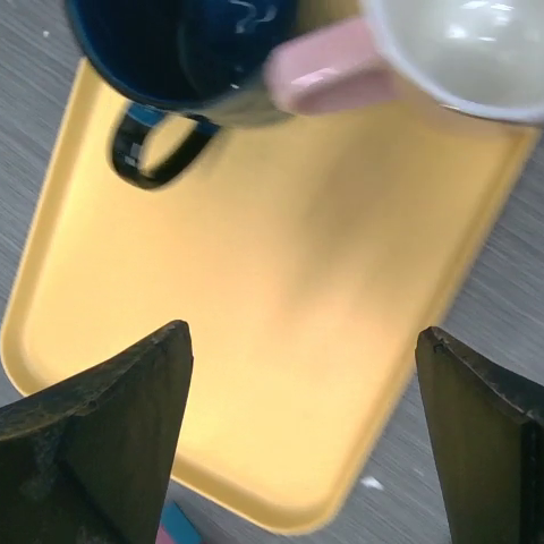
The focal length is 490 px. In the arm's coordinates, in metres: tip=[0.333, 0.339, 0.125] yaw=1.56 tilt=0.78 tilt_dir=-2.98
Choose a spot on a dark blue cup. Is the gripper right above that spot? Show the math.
Dark blue cup: pixel (179, 51)
Where the gripper would land: (341, 290)
Offset right in the picture ≈ -0.080 m
Offset up in the picture ≈ 0.121 m
Picture right, in the arm's axes = (cos(yaw), sin(yaw)) = (cos(1.56), sin(1.56)) = (0.011, 1.000)
Picture up, in the arm's axes = (-sin(yaw), cos(yaw)) = (-1.000, 0.011)
Move = offset right × picture right + offset up × picture up = -0.080 × (0.011, 1.000) + 0.121 × (-1.000, 0.011) = (-0.122, -0.079) m
Target = tip + move = (0.333, 0.339) + (-0.122, -0.079) = (0.211, 0.260) m
Length of the move = √((-0.122)² + (-0.079)²) = 0.145 m
Lined up (within 0.02 m)? 0.145 ≥ 0.02, so no
